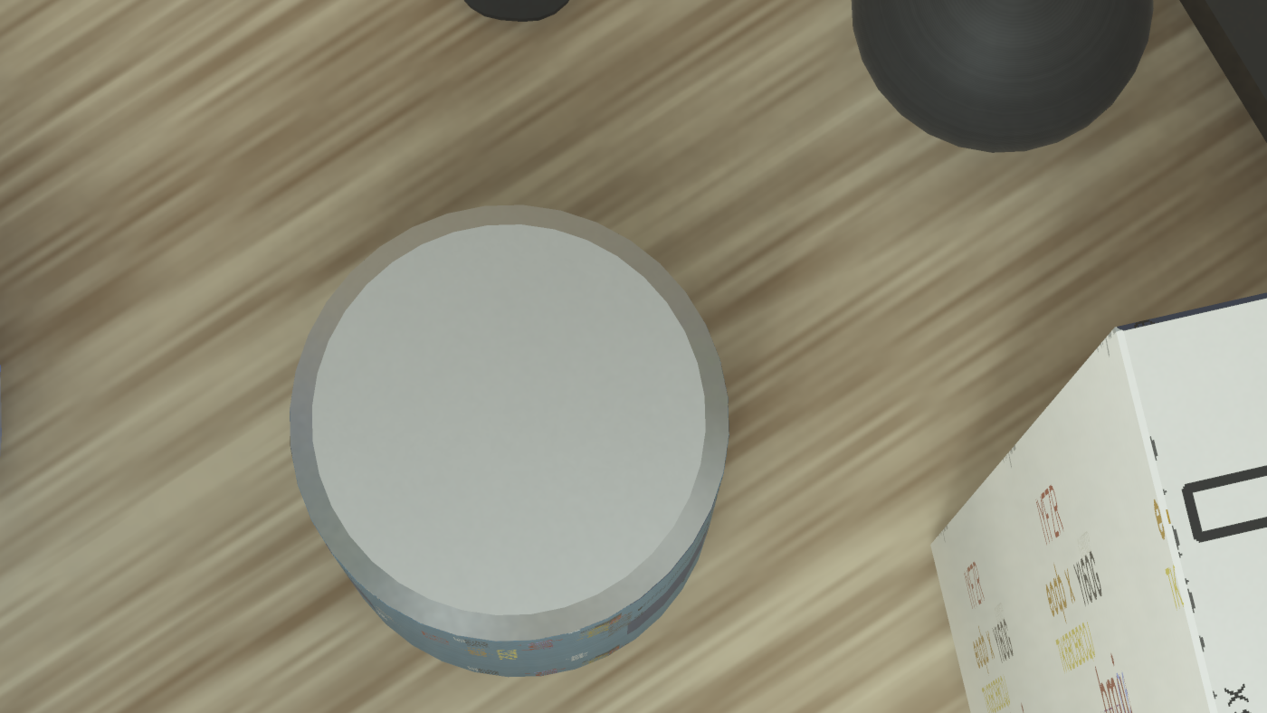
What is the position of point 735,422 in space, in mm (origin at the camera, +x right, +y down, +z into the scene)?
(20, 13, 841)

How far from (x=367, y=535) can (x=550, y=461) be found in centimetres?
3.3

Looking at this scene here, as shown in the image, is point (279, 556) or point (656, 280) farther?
point (279, 556)

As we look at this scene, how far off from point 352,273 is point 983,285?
158 millimetres

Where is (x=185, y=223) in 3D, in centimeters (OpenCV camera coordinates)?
(-8.7, -2.6, 84.5)

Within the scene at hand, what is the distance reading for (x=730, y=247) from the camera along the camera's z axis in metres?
0.85

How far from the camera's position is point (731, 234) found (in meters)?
0.85

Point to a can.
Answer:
(511, 437)

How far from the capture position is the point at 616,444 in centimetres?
73.0

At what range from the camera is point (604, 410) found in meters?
0.73

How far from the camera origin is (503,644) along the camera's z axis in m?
0.74

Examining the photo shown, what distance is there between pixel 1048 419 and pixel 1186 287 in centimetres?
23.0

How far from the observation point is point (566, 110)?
2.785 feet

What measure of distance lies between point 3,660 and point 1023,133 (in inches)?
8.59

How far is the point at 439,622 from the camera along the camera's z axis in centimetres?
72.9

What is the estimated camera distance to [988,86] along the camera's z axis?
80.1cm

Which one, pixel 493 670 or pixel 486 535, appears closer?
pixel 486 535
